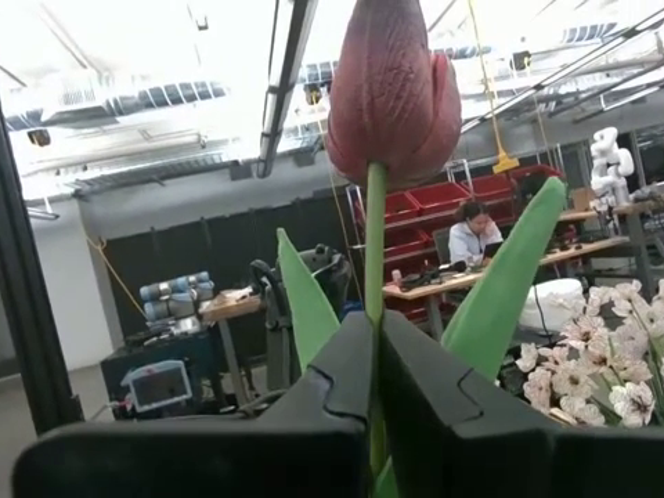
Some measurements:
The depth at pixel (x=378, y=419) is 0.09 metres.
Pixel (x=569, y=28) sits 4.31 metres from the camera.
The z-distance from the camera to pixel (x=150, y=136) is 4.62 metres.
The range from the camera to pixel (x=168, y=238) is 4.65 metres.
The depth of pixel (x=213, y=342) is 2.56 metres.
Pixel (x=213, y=342) and pixel (x=168, y=238) sit about 2.42 metres from each other.
As the crow flies, pixel (x=378, y=419) to pixel (x=569, y=28) is 5.27 metres.
